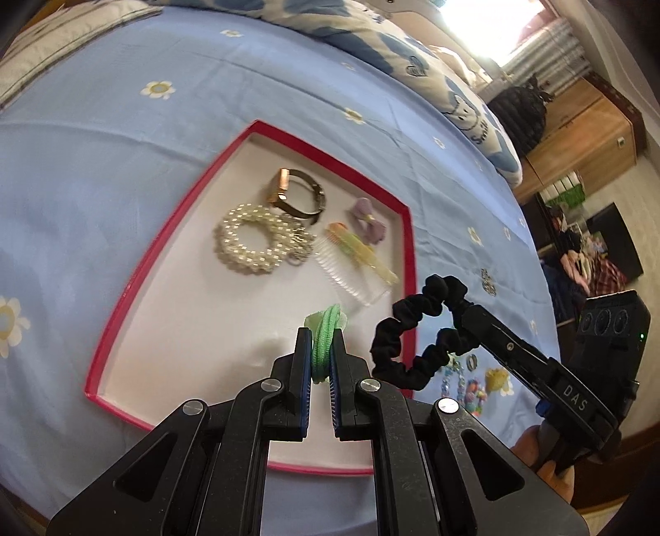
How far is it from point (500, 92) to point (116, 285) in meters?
2.004

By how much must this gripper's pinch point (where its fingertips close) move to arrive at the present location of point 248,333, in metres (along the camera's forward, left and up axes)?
(0.035, 0.047, -0.008)

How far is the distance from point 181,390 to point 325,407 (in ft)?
0.330

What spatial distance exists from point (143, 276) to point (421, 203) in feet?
1.229

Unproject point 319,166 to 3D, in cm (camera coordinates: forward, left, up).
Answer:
(27.1, -0.2, 11.9)

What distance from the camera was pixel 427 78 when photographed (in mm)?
619

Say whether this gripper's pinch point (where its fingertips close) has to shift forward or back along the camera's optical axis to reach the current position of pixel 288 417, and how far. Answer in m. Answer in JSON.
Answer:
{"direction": "back", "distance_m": 0.063}

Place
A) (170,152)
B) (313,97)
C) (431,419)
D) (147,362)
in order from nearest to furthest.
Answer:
(431,419), (147,362), (170,152), (313,97)

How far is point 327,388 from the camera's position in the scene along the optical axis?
174mm

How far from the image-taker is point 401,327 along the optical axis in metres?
0.155

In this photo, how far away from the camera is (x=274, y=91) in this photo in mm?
306

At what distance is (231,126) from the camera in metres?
0.240

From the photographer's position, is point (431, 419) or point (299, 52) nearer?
point (431, 419)

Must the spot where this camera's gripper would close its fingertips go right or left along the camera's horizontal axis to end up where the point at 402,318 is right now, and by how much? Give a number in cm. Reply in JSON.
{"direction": "right", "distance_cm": 5.5}

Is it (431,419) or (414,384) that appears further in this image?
(414,384)

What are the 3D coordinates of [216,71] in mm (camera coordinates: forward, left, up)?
(267, 151, 297)

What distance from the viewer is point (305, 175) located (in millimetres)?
251

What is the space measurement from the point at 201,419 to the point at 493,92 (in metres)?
1.963

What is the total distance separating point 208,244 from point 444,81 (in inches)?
39.47

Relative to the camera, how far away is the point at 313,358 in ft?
0.352

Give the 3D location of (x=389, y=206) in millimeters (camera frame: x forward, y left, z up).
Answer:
(299, -88, 80)

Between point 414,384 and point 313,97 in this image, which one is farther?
point 313,97

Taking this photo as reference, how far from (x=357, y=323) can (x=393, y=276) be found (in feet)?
0.238

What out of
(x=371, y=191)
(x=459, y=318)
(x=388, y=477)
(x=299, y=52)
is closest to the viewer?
(x=388, y=477)

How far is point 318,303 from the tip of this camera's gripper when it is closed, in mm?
75

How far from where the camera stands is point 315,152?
0.261m

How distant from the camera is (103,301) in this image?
4.74 inches
